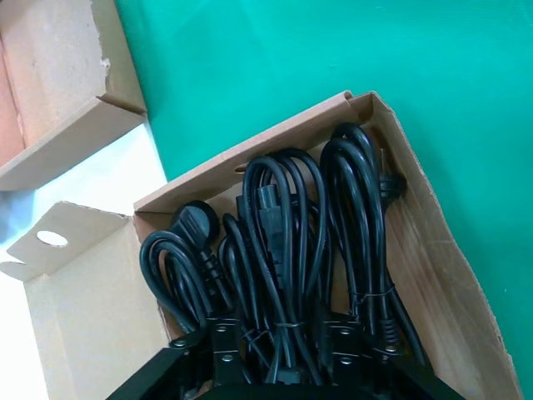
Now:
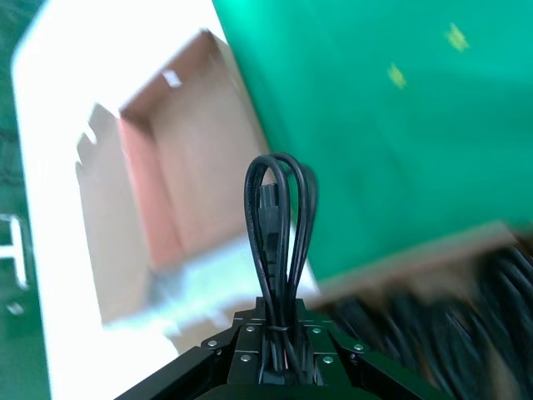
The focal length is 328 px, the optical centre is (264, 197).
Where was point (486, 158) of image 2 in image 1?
[344, 37]
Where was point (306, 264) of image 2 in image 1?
[159, 170]
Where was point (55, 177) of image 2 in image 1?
out of view
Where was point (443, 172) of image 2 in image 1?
[301, 55]
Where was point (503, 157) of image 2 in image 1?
[360, 35]
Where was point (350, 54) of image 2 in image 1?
out of view
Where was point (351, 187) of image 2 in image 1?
[209, 77]
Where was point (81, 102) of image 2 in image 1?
out of view
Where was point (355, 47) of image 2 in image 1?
out of view
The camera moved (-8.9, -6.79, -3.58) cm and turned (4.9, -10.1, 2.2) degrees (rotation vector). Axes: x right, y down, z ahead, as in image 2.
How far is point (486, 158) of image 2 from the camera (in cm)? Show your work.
Match in image 1: (344, 37)
Lens distortion: small
With the camera's turn undone = (344, 37) rotated by (-4.9, 10.1, -2.2) degrees = (398, 58)
Disparity in y = 58 - 158 = -100 px
Pixels from centre = 58 - 197 = -139 px
Depth = (focal length * move down - pixels from centre * move ahead) / disparity = (328 * (-6.79) - (-139) * (-3.58)) / (-100) = (-2227.12 - 497.62) / (-100) = -2724.74 / (-100) = 27.2 cm
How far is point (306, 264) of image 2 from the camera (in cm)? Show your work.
Match in image 1: (159, 170)
Lens distortion: small
With the camera's turn undone = (159, 170) rotated by (-4.9, 10.1, -2.2) degrees = (220, 201)
Disparity in x = 220 - 306 = -86 px
Pixels from centre = 220 - 264 = -44 px
Depth = (focal length * move right - pixels from centre * move ahead) / disparity = (328 * (-8.9) - (-44) * (-3.58)) / (-86) = (-2919.2 - 157.52) / (-86) = -3076.72 / (-86) = 35.8 cm
